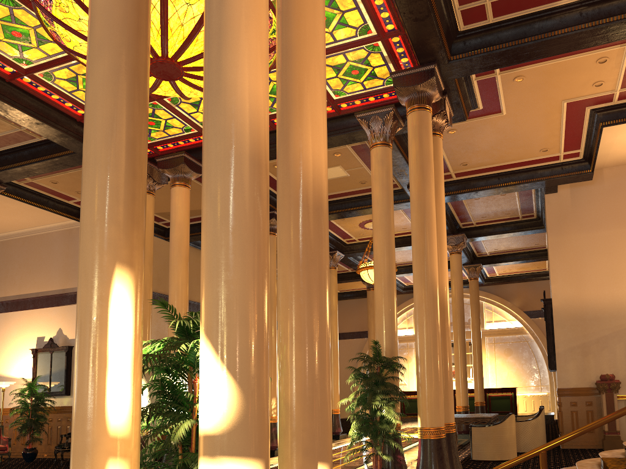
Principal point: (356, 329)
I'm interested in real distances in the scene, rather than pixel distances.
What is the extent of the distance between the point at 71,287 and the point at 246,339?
1367cm

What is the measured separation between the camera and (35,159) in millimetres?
9926

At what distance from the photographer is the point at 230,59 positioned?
2.74m

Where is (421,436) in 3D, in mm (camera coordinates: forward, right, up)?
(7009, 899, -1416)

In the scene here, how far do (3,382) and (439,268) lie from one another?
38.5 ft

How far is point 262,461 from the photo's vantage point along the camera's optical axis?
2593 mm

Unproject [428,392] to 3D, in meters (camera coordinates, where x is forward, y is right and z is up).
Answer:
(7.01, 0.99, -0.84)

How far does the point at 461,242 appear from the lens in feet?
50.6

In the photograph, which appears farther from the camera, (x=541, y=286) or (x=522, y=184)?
(x=541, y=286)

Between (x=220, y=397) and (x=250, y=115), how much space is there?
1.45 metres

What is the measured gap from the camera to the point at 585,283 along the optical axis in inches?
475

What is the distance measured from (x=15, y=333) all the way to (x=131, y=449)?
1442cm

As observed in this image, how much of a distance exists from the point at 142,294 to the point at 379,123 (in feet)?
21.1

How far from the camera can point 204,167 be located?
9.02 feet

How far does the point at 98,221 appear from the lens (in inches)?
115

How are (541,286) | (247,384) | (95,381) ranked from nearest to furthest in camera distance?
(247,384) → (95,381) → (541,286)

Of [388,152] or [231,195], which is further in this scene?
[388,152]

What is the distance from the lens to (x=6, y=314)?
15.0 metres

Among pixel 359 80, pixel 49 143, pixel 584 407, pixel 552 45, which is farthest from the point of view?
pixel 584 407

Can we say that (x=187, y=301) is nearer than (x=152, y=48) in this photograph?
No

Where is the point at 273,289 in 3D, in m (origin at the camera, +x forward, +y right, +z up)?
(12.94, -1.99, 0.97)

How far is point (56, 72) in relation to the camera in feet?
25.3

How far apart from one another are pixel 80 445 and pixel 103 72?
2096 millimetres
